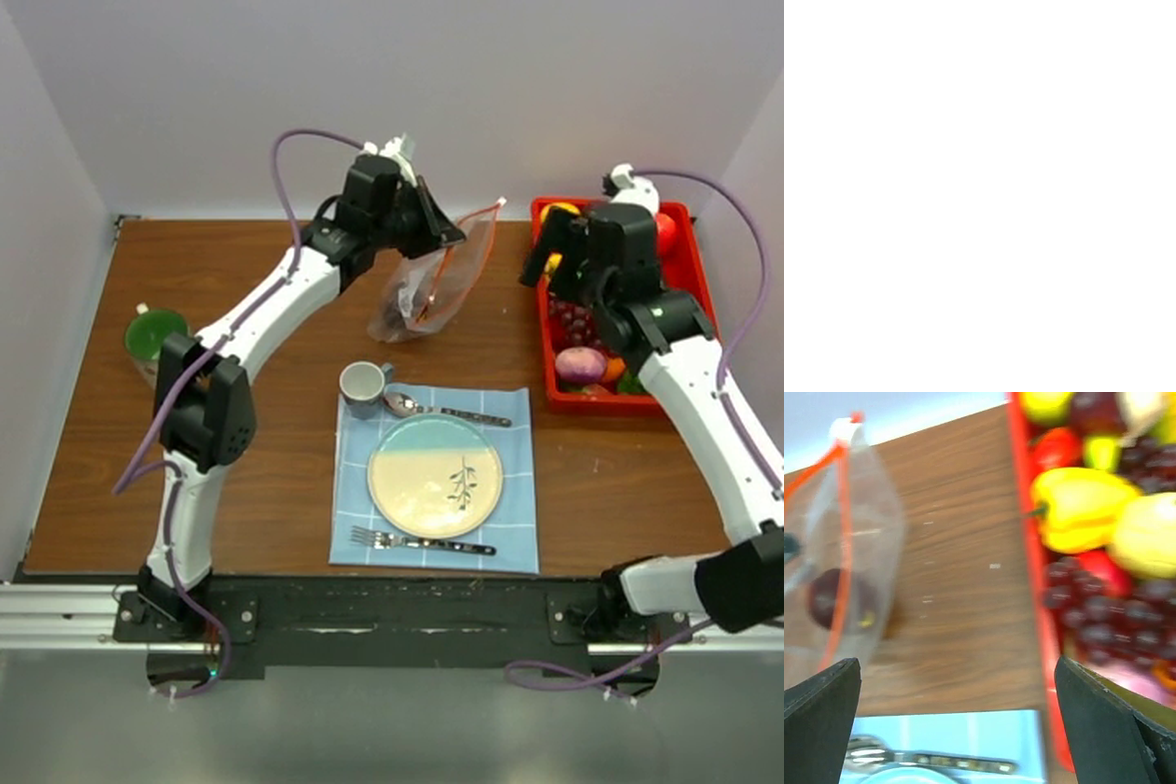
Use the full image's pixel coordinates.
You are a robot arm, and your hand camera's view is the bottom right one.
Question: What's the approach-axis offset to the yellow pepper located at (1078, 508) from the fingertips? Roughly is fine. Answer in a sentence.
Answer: The approach depth from the fingertips to the yellow pepper located at (1078, 508) is about 19 centimeters.

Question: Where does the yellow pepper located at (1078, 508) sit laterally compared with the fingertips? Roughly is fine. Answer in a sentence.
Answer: The off-center distance of the yellow pepper located at (1078, 508) from the gripper centerline is 10 centimeters to the right.

